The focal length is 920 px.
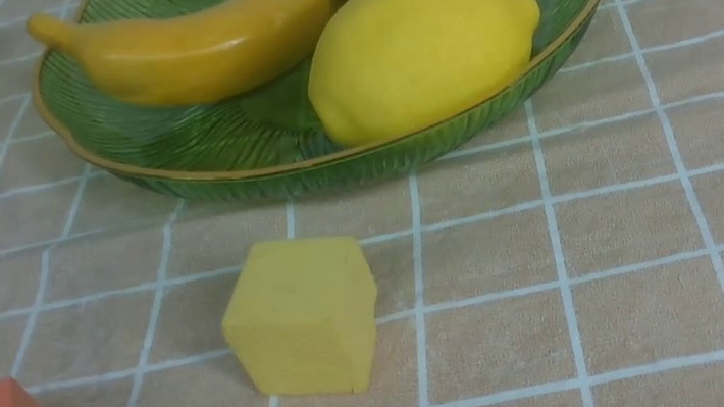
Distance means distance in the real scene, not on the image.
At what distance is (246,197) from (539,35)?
0.456 ft

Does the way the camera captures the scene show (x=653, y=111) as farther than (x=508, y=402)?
Yes

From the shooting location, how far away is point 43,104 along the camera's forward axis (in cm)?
39.6

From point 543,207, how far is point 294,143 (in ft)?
0.383

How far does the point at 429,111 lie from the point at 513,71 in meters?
0.034

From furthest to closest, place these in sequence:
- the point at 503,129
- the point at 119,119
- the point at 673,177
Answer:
1. the point at 119,119
2. the point at 503,129
3. the point at 673,177

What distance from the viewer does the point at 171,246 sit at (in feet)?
1.199

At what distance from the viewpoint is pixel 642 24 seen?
38.4cm

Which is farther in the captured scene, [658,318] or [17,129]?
[17,129]

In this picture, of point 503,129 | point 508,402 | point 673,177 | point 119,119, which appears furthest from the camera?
point 119,119

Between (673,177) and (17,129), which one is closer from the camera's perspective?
(673,177)

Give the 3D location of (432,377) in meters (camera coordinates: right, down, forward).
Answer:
(0.022, 0.054, 0.282)

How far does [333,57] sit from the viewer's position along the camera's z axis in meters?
0.333

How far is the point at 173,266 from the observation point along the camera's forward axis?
0.357 meters

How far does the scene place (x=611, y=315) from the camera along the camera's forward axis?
0.909ft

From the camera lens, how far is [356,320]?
28.2 centimetres

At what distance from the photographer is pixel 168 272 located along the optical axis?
1.167 ft

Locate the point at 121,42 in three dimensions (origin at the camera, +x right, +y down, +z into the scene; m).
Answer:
(-0.099, -0.067, 0.402)

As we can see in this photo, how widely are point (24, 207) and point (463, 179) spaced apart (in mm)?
195

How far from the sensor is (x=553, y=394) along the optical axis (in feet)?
0.865

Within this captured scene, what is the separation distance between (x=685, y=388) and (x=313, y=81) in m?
0.175

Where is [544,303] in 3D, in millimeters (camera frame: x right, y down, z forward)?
(58, 32, 289)

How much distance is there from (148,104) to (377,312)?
16.4 centimetres
